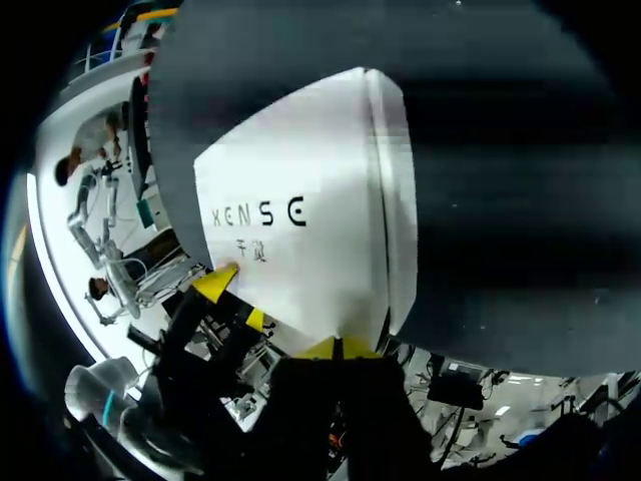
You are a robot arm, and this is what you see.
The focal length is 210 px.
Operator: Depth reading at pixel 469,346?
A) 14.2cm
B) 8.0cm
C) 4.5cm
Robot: A
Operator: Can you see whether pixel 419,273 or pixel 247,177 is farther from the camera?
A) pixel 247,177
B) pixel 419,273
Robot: B
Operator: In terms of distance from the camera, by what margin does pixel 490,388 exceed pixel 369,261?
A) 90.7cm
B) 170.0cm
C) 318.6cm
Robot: A
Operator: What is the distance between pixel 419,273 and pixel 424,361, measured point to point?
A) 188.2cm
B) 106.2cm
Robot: B
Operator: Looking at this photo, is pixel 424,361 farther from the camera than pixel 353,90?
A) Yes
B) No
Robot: A
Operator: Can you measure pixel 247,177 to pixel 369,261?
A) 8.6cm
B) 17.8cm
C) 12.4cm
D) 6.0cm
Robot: A
